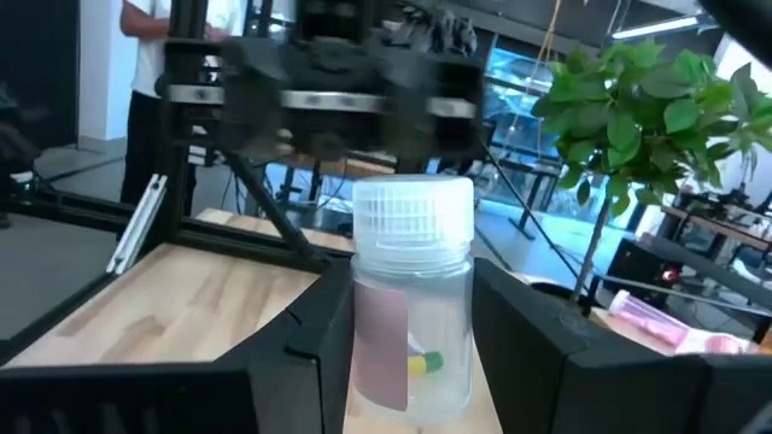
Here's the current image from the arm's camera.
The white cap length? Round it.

3 cm

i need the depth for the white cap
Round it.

9 cm

